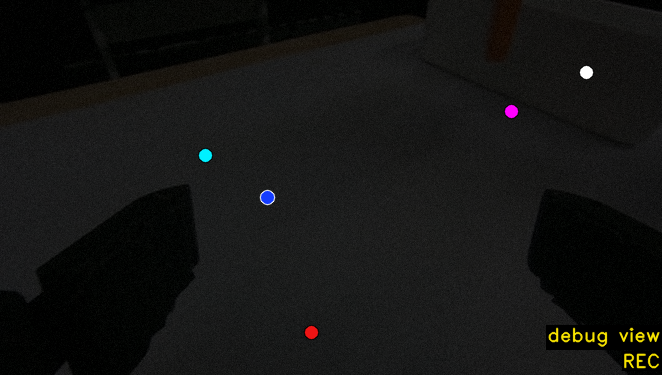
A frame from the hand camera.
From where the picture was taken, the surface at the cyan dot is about 28.4 centimetres away.
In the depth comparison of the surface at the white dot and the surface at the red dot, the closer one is the surface at the red dot.
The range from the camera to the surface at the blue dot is 25.0 centimetres.
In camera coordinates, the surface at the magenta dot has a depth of 36.4 centimetres.
